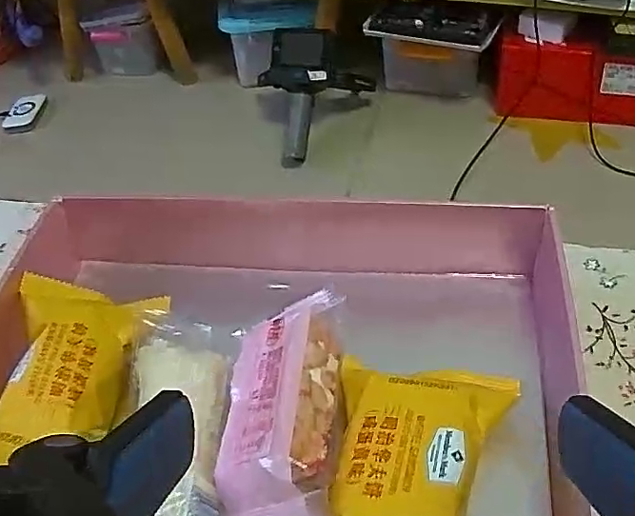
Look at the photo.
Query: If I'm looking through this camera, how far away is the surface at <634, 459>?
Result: I'd estimate 98 mm.
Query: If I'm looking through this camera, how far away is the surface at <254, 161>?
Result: I'd estimate 972 mm.
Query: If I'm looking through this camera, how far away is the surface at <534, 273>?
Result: I'd estimate 328 mm.
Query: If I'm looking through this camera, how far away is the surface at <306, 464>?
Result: I'd estimate 235 mm.
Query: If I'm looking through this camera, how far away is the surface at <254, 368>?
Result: I'd estimate 274 mm.
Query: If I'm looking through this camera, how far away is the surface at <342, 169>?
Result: I'd estimate 945 mm.
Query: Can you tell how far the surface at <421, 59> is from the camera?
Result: 1013 mm or so.
